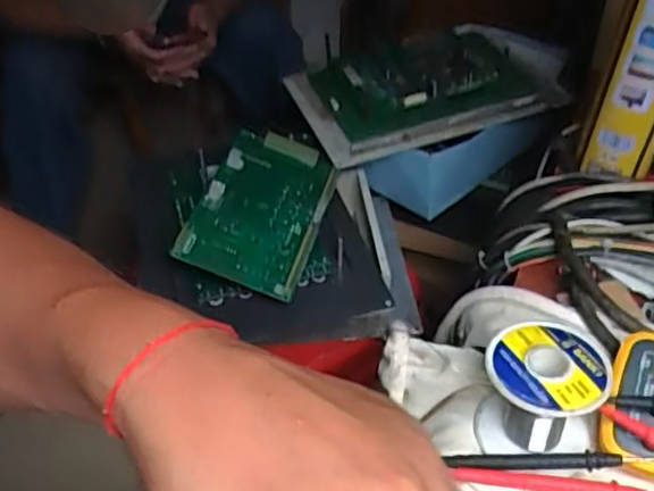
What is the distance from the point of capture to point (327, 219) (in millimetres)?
714

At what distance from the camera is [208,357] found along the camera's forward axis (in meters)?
0.222

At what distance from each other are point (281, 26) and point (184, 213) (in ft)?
1.851

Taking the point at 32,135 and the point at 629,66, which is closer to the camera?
the point at 629,66

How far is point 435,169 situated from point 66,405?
0.603m

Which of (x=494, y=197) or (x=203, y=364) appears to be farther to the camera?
(x=494, y=197)

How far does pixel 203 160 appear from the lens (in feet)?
2.519

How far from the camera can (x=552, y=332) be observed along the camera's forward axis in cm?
39.0

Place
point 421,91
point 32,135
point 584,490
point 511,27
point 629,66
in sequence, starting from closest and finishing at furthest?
point 584,490 < point 629,66 < point 421,91 < point 511,27 < point 32,135

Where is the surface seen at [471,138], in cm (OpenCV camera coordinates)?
(16.7, -12.4, 79.0)

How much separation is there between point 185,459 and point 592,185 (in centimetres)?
44.2

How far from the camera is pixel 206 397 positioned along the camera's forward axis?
0.210m

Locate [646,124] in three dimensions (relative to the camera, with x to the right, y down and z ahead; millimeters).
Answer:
(257, -97, 551)

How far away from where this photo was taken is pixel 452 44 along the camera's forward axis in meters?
0.854

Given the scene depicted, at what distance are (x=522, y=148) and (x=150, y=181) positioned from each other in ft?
1.519

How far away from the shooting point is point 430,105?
797 mm

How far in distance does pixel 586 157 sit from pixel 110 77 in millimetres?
1111

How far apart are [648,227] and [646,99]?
0.372 feet

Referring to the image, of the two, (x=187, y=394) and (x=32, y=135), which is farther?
(x=32, y=135)

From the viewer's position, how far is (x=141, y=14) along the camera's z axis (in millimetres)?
886

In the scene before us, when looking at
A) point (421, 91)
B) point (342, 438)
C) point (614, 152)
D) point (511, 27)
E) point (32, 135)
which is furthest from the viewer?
point (32, 135)

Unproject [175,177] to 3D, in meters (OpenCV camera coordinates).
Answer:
(-0.175, -0.078, 0.791)

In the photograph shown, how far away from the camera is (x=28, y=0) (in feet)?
3.387
